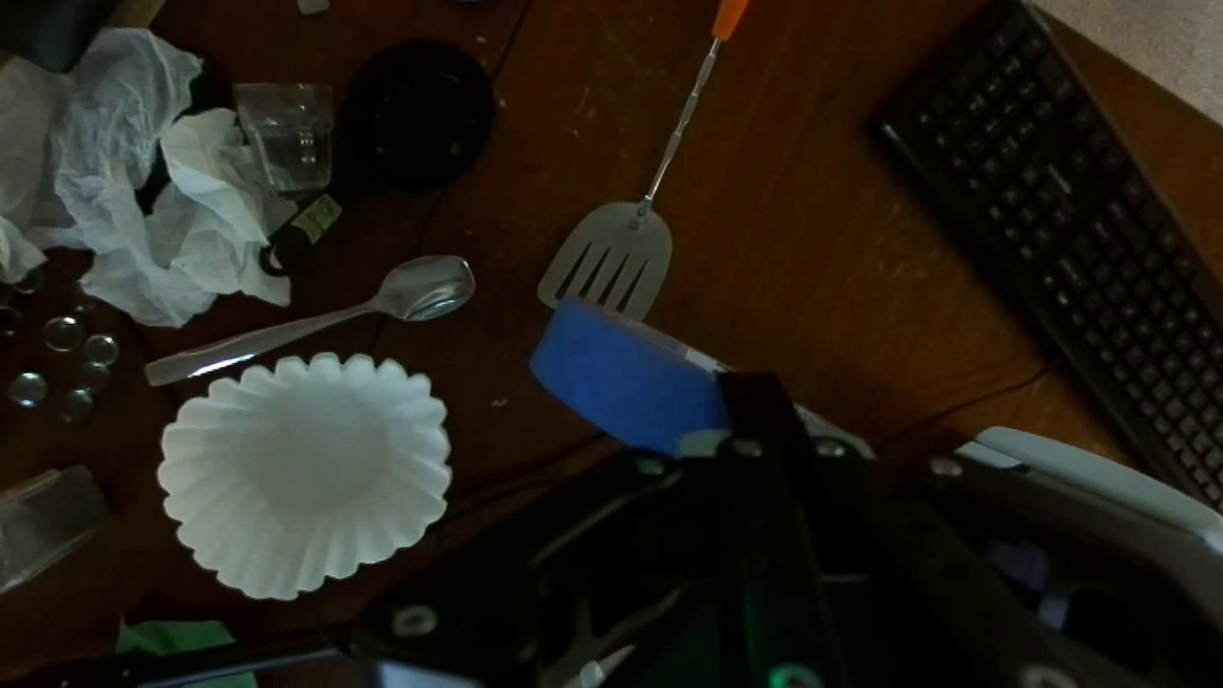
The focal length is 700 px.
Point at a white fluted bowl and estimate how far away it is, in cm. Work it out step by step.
Position in the image: (303, 474)
Opposite edges: (270, 371), (351, 574)
Size in pixels = sqrt((351 - 270)^2 + (574 - 371)^2) = 219 px
True size: about 12.9 cm
Depth = focal length * true size / size in pixels = 700 * 12.9 / 219 = 41.2 cm
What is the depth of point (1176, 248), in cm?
51.8
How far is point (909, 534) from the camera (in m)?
0.10
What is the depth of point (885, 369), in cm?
51.2
